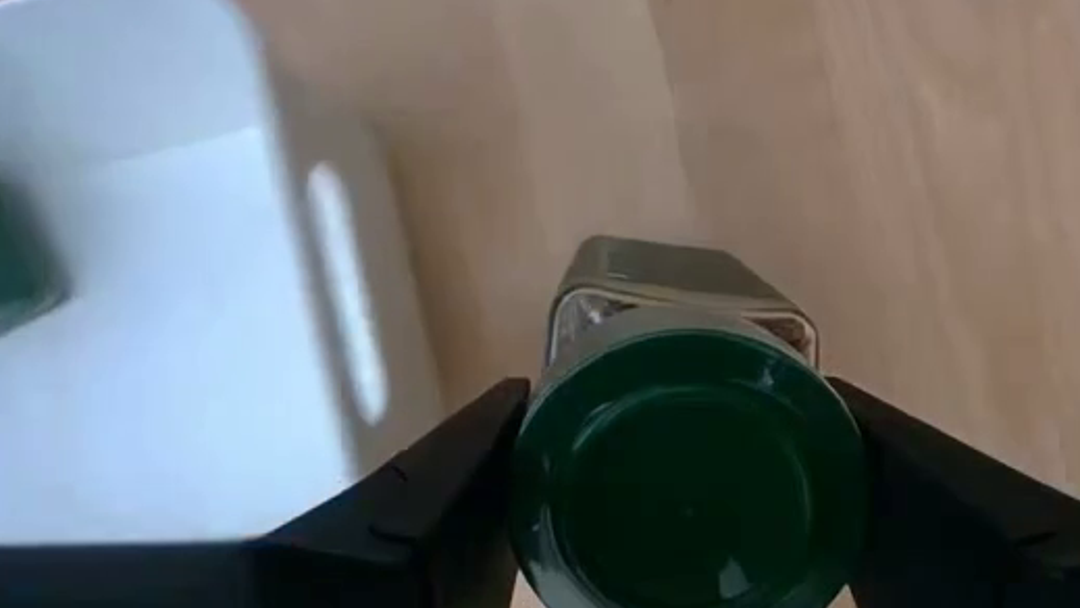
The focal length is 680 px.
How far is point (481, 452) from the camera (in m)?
0.076
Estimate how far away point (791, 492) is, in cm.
7.5
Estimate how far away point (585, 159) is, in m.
0.205
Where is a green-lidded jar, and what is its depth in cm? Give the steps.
Position in the image: (687, 507)
Opposite edges: (526, 421), (855, 556)
Apparent span = √((855 - 526)² + (556 - 421)²) = 356 px
Real span ≈ 4.1 cm
Depth = focal length × real span / apparent span = 680 × 4.1 / 356 = 7.8 cm
